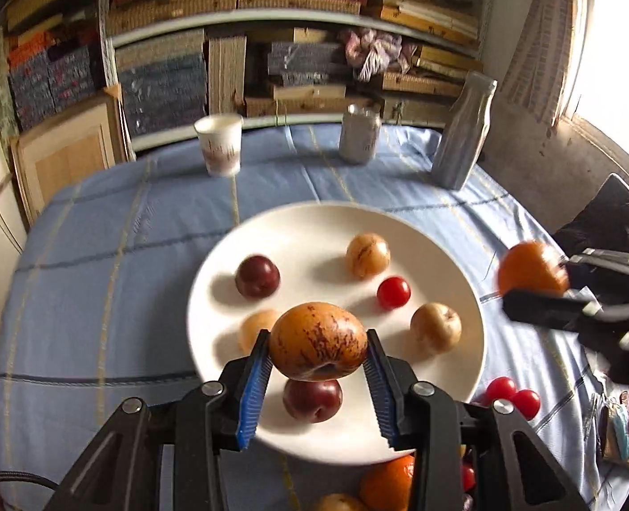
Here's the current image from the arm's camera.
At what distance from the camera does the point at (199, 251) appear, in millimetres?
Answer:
289 millimetres.
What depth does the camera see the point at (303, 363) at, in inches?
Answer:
3.7 inches.
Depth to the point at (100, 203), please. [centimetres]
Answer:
34.2 centimetres.
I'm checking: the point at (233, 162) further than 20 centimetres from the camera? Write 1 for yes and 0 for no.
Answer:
1
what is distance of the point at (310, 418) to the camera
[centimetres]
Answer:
15.4 centimetres.
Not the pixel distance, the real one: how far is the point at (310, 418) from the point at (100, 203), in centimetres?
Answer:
44.0 centimetres.
